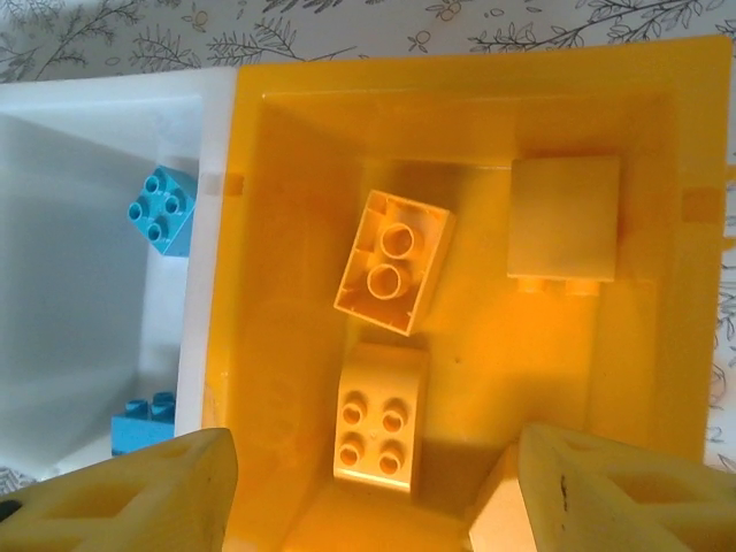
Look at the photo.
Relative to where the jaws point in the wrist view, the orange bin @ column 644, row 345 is 1.3 centimetres up.
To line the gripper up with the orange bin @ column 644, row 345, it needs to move 6.3 centimetres to the right.
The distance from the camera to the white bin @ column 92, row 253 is 21.1 centimetres.
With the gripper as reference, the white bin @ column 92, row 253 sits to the left.
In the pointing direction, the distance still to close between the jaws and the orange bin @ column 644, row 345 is 1.8 centimetres.
